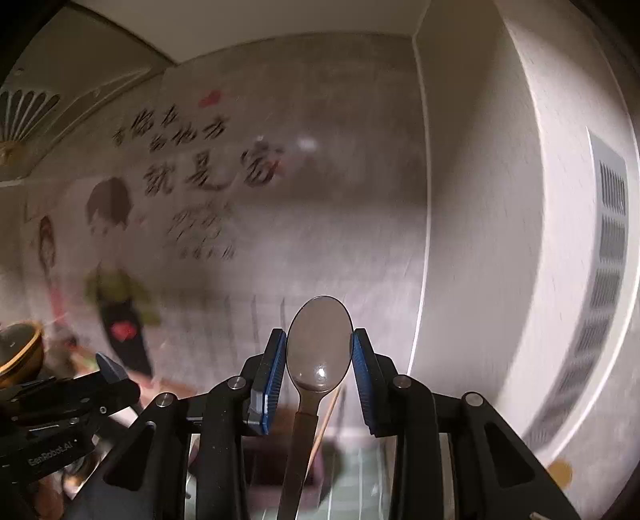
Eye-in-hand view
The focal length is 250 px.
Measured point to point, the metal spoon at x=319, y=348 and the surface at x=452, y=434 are 0.079 m apart.
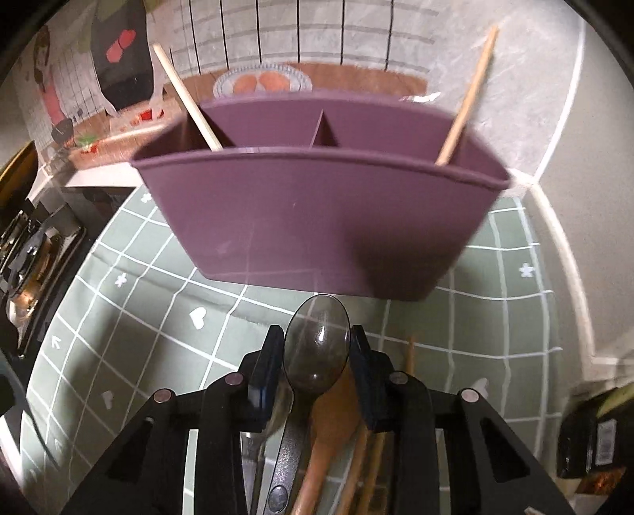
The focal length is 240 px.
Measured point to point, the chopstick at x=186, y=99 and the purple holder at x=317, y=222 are 0.129 m apart.
